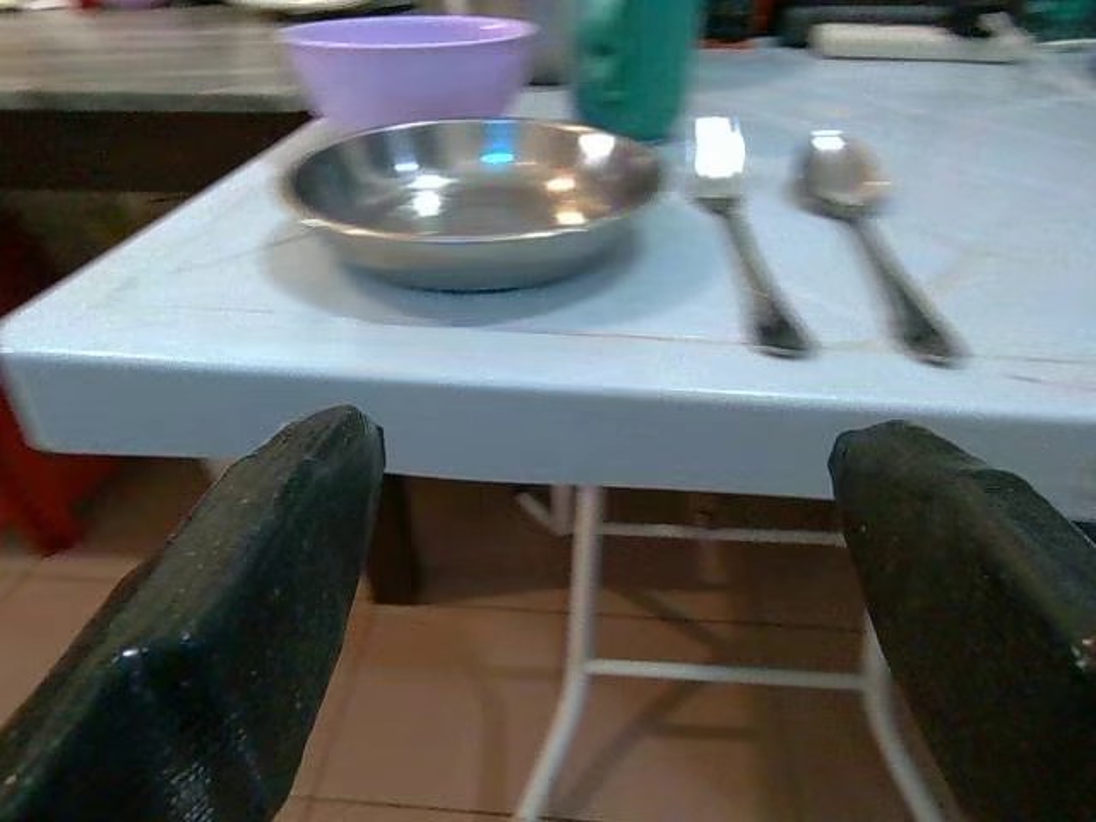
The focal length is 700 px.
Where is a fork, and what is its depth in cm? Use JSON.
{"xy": [781, 334], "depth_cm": 23.9}
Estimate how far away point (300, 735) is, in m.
0.072
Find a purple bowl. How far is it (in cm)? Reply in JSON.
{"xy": [470, 76], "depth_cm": 35.5}
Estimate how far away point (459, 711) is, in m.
0.882
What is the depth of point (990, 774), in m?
0.067
